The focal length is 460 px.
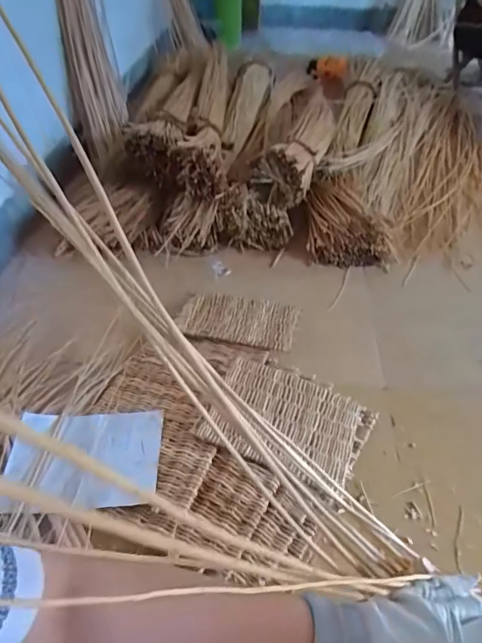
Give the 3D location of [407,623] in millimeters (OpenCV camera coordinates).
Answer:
(136, 247, 378)

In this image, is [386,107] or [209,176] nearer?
[209,176]

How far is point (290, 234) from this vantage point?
1.624 meters

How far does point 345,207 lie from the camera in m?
1.635

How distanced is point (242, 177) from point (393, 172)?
0.744 m

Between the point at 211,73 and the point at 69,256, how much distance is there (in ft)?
4.718

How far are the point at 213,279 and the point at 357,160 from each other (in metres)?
0.828

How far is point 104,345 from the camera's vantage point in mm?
1289

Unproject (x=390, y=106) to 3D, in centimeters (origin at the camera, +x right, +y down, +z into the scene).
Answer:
(78.9, -113.2, 243.6)

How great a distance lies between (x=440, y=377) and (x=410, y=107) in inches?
71.58

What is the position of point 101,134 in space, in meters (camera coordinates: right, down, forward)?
(-0.558, -0.749, 1.851)

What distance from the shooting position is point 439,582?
1.398 feet

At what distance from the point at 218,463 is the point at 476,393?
69.7 cm

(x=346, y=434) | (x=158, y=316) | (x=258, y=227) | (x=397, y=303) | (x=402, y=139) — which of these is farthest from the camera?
(x=402, y=139)

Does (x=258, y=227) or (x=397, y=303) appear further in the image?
(x=258, y=227)

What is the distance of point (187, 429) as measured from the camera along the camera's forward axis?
100.4cm

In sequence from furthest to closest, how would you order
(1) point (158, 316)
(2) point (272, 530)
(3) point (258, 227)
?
(3) point (258, 227), (2) point (272, 530), (1) point (158, 316)

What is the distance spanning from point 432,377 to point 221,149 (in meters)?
1.032

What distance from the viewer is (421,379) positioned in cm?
120.8

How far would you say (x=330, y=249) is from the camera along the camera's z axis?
5.079 ft

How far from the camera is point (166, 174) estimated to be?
5.257 feet

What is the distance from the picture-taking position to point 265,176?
5.068 ft

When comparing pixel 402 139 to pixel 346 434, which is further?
pixel 402 139
